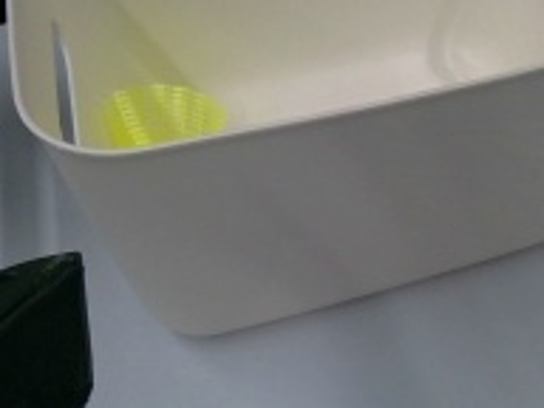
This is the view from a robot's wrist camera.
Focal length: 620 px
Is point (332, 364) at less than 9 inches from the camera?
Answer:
no
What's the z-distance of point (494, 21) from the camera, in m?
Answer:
roughly 0.372 metres
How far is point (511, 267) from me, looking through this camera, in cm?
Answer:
roughly 31.5 centimetres
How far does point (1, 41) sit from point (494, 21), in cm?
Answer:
roughly 33.1 centimetres
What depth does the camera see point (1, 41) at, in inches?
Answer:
roughly 17.6 inches
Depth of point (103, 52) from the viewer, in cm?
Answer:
roughly 32.8 centimetres
